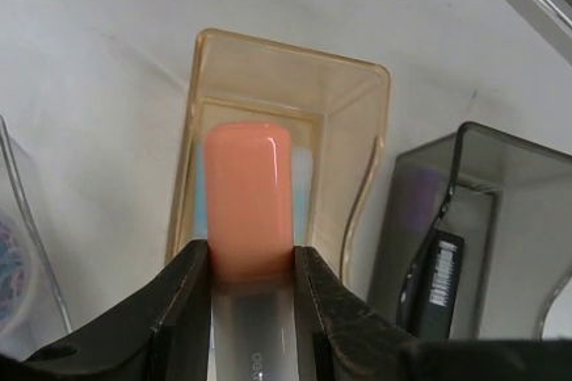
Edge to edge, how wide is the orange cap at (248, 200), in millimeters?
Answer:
About 22mm across.
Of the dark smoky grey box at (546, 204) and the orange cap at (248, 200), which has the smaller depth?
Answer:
The orange cap, it seems.
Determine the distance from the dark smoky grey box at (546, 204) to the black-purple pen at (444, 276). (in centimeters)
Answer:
Straight line: 6.3cm.
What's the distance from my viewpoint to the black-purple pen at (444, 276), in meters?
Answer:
Depth: 0.262m.
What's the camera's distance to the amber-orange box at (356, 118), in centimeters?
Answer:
Close to 23.3cm.
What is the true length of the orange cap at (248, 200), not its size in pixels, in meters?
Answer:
0.042m or so.
